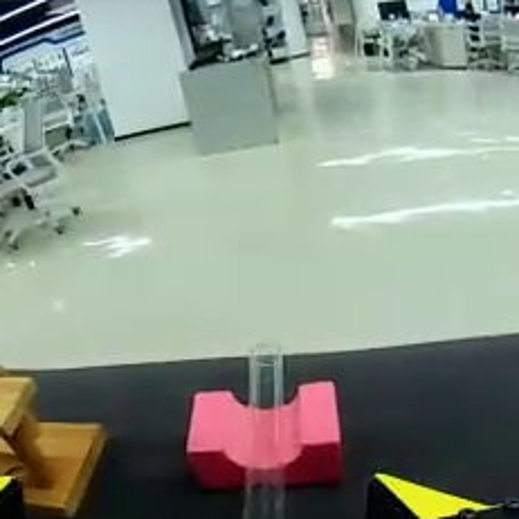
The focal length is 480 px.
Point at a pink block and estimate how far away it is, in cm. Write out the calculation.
Position in the image: (221, 423)
Edges: (188, 440), (341, 431)
Size in pixels = √((341 - 188)² + (440 - 431)²) = 153 px
Physical size ≈ 7.8 cm
Distance = focal length × physical size / size in pixels = 480 × 7.8 / 153 = 24.5 cm
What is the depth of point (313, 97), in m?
4.688
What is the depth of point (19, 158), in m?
2.989
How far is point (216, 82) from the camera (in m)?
3.427
